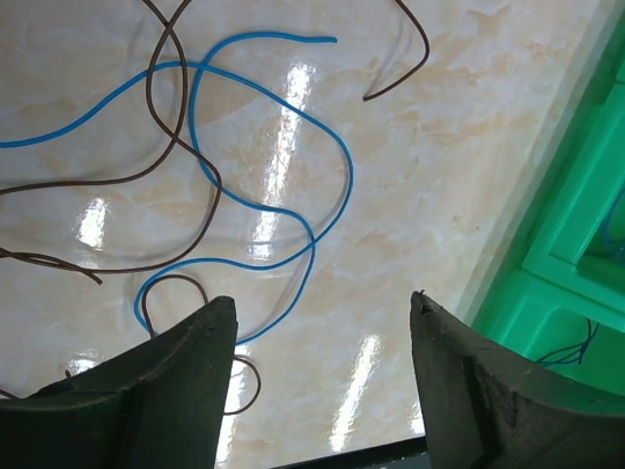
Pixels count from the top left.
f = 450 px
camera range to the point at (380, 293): 0.283 m
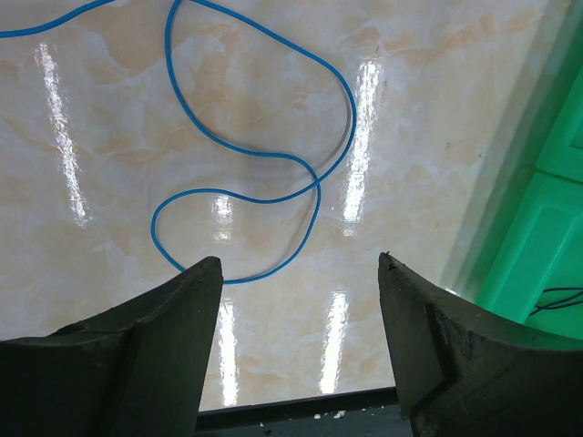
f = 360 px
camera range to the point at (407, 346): 0.108 m
